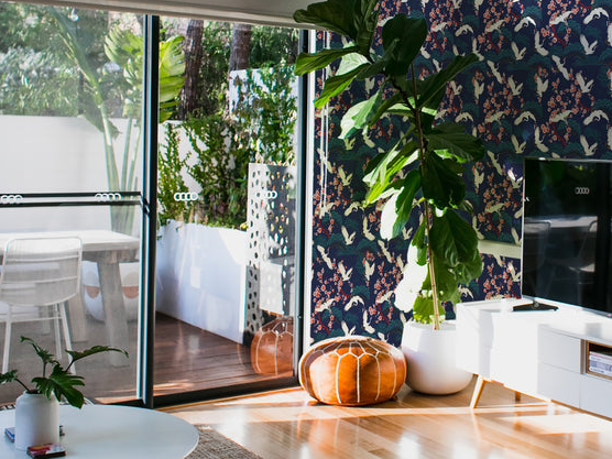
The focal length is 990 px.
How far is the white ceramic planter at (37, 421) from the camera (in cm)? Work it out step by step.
Edges: (25, 391), (25, 451)
Physical span ≈ 17.7 cm
Span in pixels = 451 - 391 = 60 px
Distance = focal length · physical span / span in pixels = 990 · 17.7 / 60 = 292.1 cm
